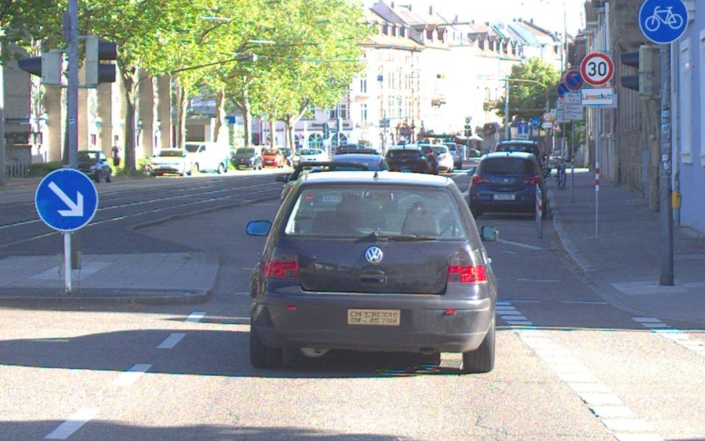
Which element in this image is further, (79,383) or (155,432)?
(79,383)

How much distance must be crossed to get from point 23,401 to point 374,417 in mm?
2125

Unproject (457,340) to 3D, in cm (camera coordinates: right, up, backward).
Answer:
(68, -78, -1547)

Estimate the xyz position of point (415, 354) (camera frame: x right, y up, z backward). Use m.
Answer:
(0.41, -0.86, -15.46)

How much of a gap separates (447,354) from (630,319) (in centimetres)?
723

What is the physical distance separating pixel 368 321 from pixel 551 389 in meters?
1.32

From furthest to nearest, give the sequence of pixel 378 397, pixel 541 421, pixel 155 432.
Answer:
pixel 378 397, pixel 541 421, pixel 155 432

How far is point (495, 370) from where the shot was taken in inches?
628

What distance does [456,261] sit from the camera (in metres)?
15.4

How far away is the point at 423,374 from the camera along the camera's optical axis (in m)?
16.6

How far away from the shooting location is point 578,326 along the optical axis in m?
21.8

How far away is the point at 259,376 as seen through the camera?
16164 mm

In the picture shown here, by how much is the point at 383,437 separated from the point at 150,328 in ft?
23.8

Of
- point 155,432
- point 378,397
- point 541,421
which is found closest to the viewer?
point 155,432

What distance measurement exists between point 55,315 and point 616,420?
338 inches

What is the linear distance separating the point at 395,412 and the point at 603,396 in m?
1.83

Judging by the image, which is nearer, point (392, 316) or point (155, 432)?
point (155, 432)

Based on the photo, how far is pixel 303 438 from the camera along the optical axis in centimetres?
1278

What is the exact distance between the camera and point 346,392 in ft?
50.0

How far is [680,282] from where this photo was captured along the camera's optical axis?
2859 cm

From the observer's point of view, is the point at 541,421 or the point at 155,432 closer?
the point at 155,432

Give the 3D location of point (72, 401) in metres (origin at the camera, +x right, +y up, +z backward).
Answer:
(-1.69, -1.08, -14.37)

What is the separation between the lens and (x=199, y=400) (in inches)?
575
